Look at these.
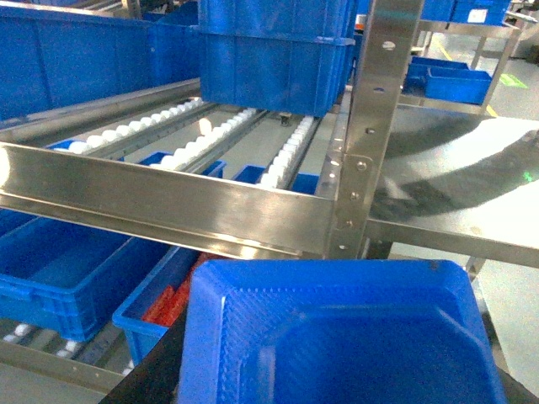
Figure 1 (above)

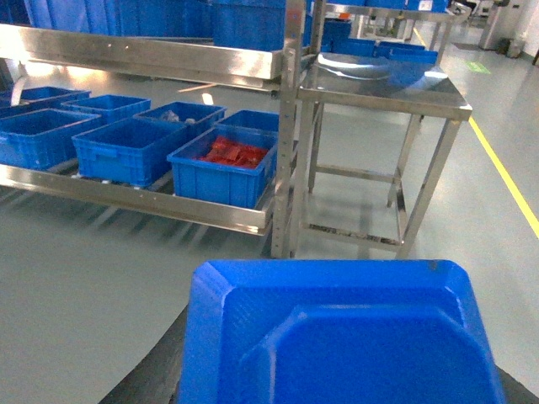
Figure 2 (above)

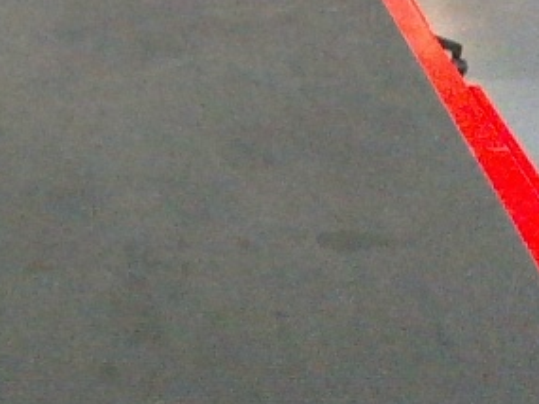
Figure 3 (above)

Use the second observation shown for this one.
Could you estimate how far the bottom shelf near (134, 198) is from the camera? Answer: The camera is 1348 mm from the bottom shelf near (134, 198).
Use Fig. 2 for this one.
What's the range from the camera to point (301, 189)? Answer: It's roughly 1368 mm from the lens.
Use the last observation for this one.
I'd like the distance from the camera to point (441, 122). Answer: Estimated at 589 mm.
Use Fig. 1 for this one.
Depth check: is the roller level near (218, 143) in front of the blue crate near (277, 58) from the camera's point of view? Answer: Yes.
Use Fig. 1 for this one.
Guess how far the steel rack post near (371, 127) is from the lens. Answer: Roughly 436 mm from the viewpoint.
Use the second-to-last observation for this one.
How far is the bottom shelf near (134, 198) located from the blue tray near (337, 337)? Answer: Close to 1413 mm.
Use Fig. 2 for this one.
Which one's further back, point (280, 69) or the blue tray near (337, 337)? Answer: Point (280, 69).
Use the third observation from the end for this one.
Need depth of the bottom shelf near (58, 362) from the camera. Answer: 773 mm or so.
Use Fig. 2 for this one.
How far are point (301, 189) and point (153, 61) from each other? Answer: 687 mm
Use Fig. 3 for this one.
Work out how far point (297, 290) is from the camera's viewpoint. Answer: Estimated at 425 mm.
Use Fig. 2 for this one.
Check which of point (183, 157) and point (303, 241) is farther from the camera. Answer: The farther one is point (303, 241).
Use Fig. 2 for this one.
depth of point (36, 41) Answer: Approximately 1072 mm.
